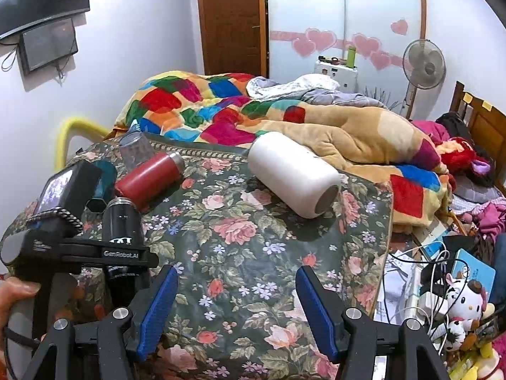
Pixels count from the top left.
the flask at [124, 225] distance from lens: 25 cm
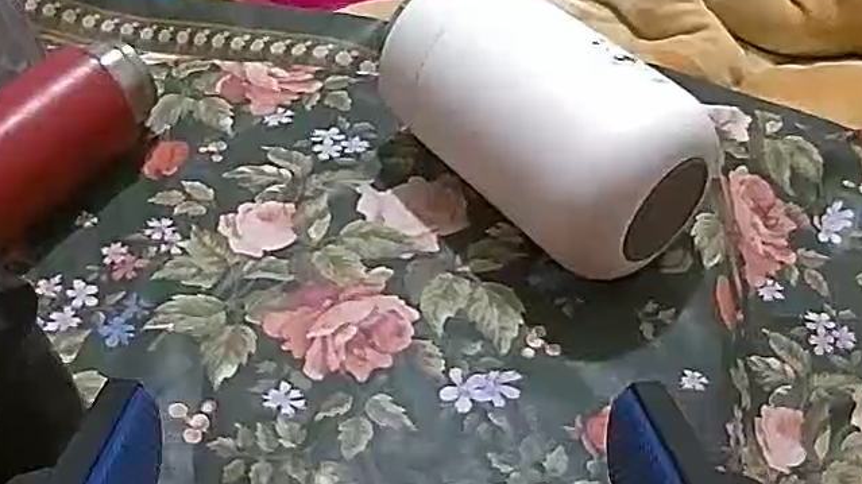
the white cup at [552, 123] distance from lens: 30 cm
